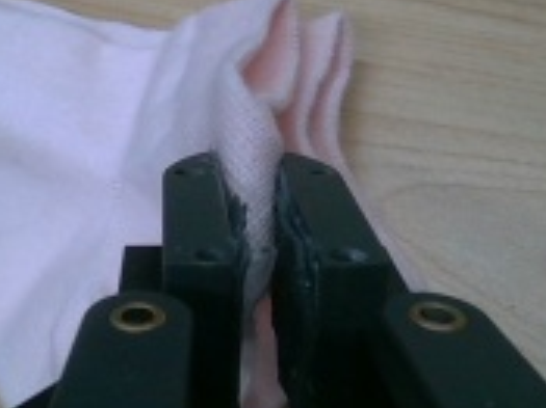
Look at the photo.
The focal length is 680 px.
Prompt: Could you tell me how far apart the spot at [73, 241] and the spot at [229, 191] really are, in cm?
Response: 4.4cm.

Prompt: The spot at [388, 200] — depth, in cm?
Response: 13.0cm.

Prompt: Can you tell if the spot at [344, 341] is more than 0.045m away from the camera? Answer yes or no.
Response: Yes.

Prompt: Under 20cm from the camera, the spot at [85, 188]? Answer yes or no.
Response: Yes.

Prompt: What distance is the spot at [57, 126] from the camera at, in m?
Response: 0.140m.

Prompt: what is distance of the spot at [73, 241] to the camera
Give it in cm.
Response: 12.6cm.

